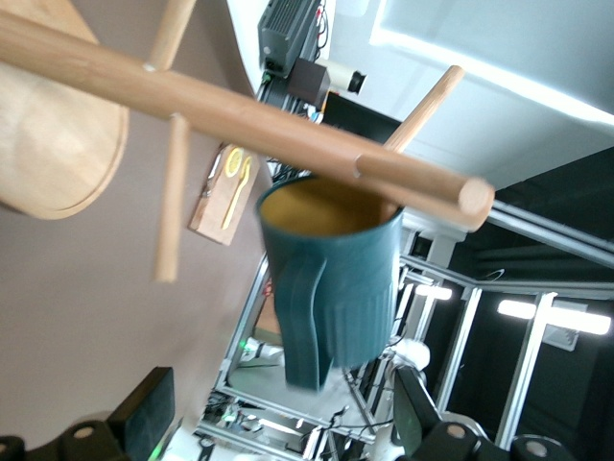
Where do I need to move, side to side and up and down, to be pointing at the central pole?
Approximately 2.2 cm left and 11.8 cm up.
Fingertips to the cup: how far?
The fingertips are 4.8 cm from the cup.
